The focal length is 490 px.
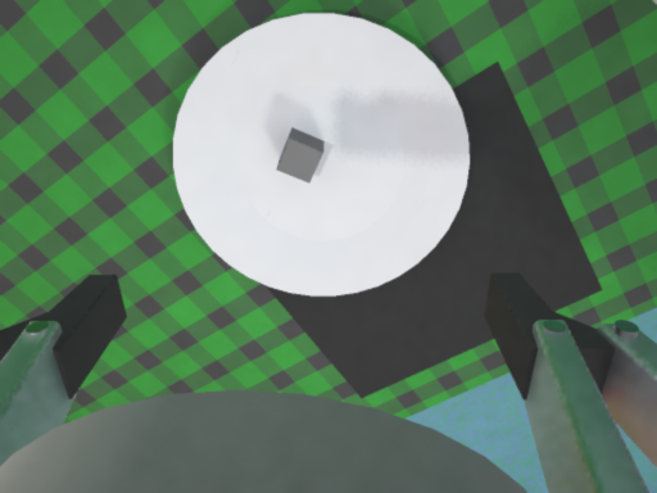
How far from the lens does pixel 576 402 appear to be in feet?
0.279

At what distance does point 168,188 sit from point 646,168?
0.413 m

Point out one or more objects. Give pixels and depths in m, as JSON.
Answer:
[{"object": "plate", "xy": [361, 175], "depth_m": 0.421}, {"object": "block", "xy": [300, 155], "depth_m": 0.383}]

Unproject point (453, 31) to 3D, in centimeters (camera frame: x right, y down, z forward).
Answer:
(9.4, -16.1, 36.9)

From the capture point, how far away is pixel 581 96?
15.42 inches

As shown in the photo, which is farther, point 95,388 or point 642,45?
point 95,388

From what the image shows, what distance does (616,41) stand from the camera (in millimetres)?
372

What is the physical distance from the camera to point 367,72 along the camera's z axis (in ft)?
1.227

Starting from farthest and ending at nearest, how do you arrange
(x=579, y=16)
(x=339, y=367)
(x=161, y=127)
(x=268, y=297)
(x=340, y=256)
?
(x=339, y=367) > (x=268, y=297) > (x=340, y=256) > (x=161, y=127) > (x=579, y=16)

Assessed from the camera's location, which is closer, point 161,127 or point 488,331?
point 161,127

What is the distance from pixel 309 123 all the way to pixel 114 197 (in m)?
0.188

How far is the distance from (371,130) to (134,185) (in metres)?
0.213

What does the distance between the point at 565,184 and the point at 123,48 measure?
379 millimetres

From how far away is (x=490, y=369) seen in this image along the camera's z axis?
53.4 cm

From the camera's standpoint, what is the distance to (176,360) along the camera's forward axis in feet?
1.749

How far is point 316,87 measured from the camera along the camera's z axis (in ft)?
1.265

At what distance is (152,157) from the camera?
42.1cm

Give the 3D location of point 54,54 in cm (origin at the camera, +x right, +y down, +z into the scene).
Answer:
(-21.2, -14.8, 38.1)
